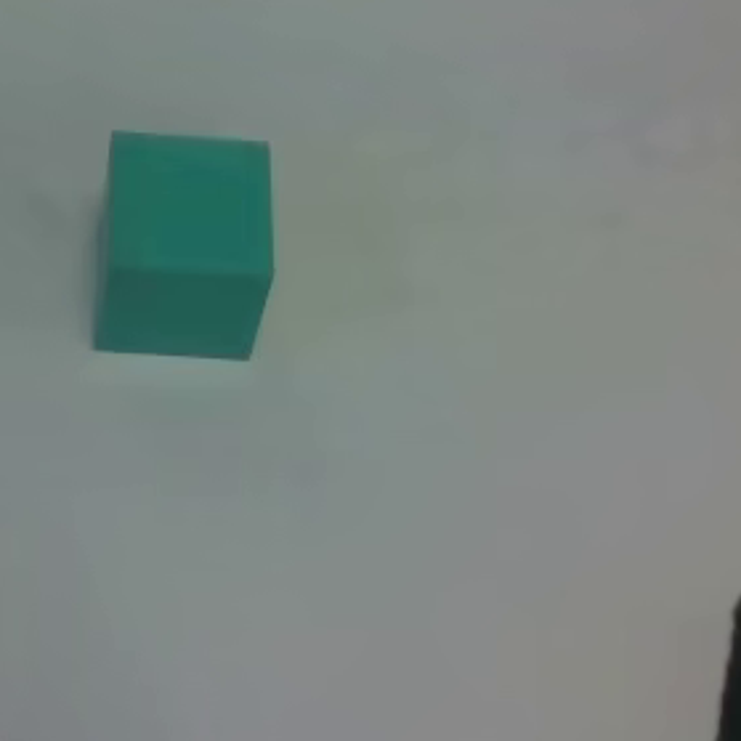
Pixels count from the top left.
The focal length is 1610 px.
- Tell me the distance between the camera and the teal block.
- 378 mm.
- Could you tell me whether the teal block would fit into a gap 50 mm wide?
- Yes.
